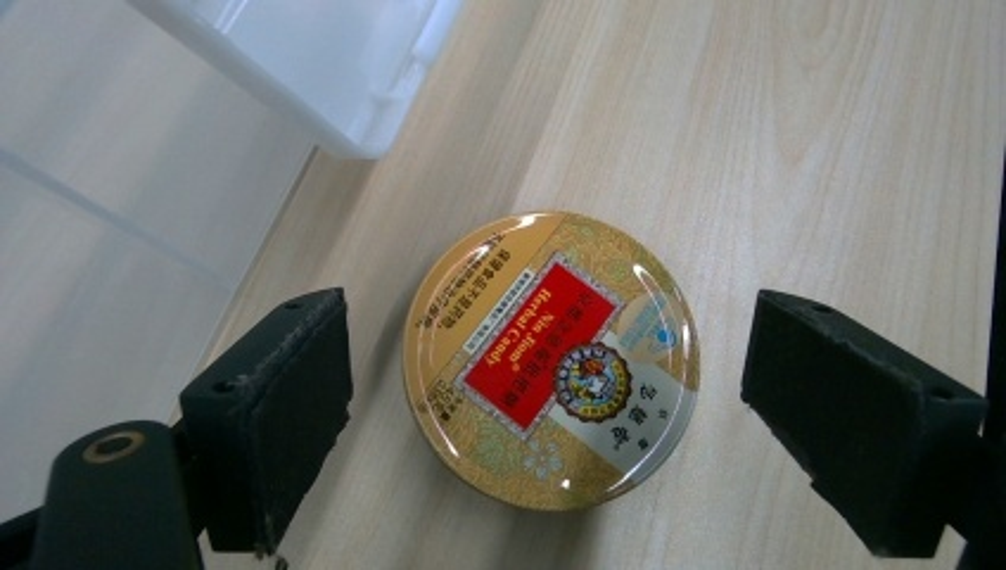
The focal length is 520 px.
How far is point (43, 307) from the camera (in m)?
0.14
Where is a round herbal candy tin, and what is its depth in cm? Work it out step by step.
Position in the image: (554, 340)
Edges: (533, 214), (569, 506)
Span in pixels = √((569 − 533)² + (506 − 214)²) = 294 px
Physical span ≈ 6.8 cm
Distance = focal length × physical span / span in pixels = 520 × 6.8 / 294 = 12.0 cm
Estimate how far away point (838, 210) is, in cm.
16.2
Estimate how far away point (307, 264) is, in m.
0.15
